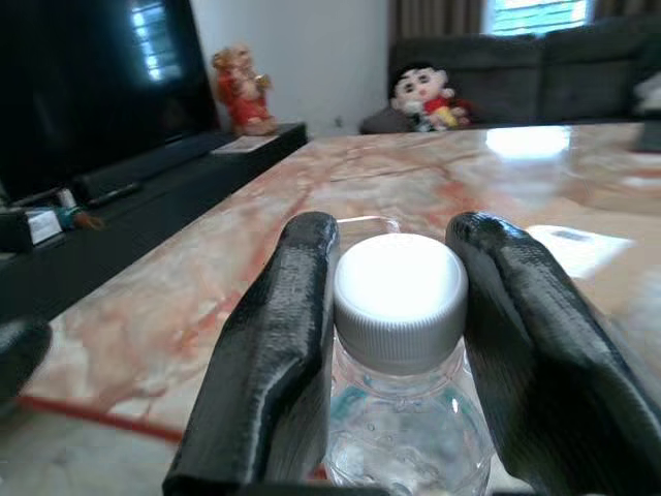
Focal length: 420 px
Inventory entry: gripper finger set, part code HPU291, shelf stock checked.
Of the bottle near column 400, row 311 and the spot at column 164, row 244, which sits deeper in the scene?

spot at column 164, row 244

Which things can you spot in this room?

There is a clear bottle with a white cap, black gripper fingers, a marbled table, a dark screen, a red and gold figurine, a cartoon-like plush doll and a dark sofa.

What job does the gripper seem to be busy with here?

Gripping a capped bottle

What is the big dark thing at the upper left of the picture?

It is a large flat screen that looks like a television.

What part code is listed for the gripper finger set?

The part code listed is HPU291.

